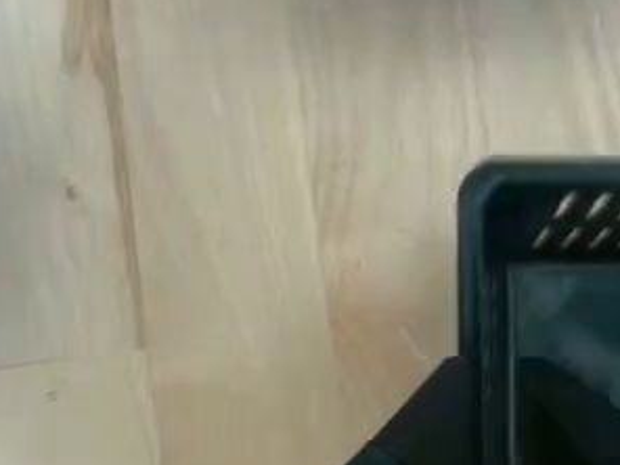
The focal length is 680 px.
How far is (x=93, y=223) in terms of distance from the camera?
0.609ft

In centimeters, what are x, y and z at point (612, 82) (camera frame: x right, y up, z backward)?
(7.9, 4.0, -16.9)

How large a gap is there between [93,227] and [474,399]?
0.418 ft

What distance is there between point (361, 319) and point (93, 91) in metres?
0.091

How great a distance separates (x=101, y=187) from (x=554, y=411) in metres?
0.139

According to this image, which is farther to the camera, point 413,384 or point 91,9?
point 91,9

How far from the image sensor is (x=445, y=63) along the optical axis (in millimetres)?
176

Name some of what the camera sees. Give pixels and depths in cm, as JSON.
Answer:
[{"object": "table", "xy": [281, 139], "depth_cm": 18.1}]

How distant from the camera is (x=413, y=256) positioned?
0.172 m

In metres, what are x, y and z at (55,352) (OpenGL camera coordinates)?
(-0.063, -0.031, -0.183)

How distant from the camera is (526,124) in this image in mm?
171

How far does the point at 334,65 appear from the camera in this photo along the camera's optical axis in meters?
0.181

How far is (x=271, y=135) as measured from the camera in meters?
0.181

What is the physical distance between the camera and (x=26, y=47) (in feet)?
0.635

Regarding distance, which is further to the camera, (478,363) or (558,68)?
(558,68)

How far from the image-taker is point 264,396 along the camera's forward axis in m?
0.174

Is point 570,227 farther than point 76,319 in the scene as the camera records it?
No
